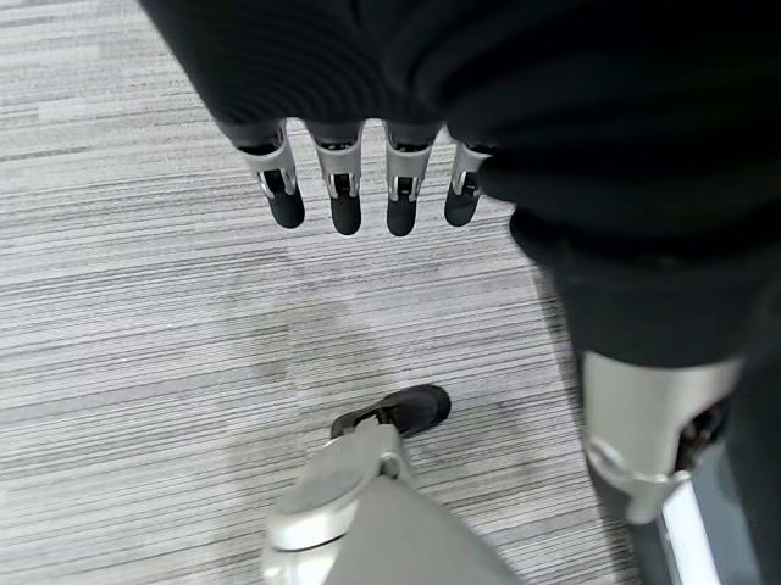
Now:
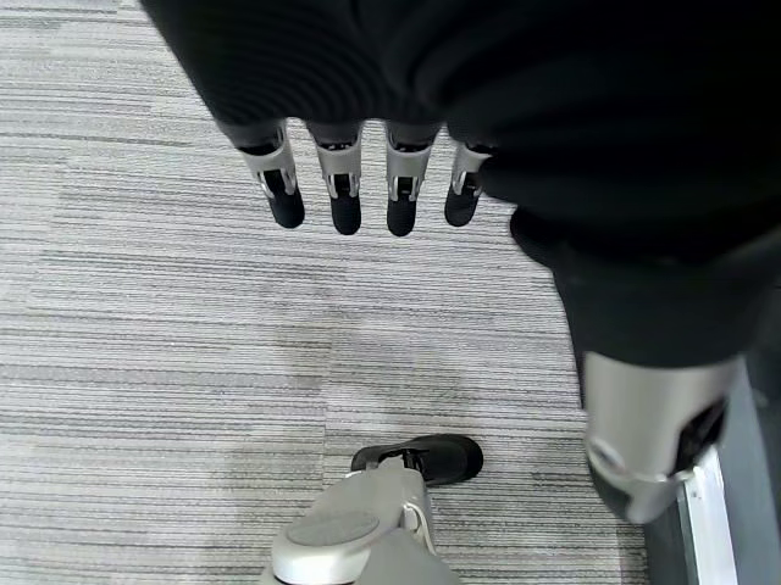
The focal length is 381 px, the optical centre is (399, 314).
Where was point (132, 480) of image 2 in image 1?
[117, 500]
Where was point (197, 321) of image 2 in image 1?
[143, 332]
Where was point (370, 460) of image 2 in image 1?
[346, 426]
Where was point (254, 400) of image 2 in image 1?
[222, 397]
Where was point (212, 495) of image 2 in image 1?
[202, 495]
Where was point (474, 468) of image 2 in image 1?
[444, 410]
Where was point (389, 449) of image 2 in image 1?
[363, 412]
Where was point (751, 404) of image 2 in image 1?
hidden
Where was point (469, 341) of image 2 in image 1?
[419, 297]
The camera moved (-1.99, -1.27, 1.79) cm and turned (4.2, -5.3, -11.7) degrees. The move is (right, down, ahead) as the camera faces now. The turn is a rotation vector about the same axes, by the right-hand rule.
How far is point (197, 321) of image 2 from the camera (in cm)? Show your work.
Match in image 1: (143, 332)
Lens distortion: small
With the camera's turn undone = (143, 332) rotated by (-4.2, 5.3, 11.7) degrees = (190, 312)
Disparity in y = 312 − 321 = -9 px, too small to triangulate
Estimated depth ≈ 60.1 cm
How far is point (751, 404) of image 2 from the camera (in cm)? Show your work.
Match in image 1: hidden, so can't triangulate
Estimated depth ≈ 47.5 cm
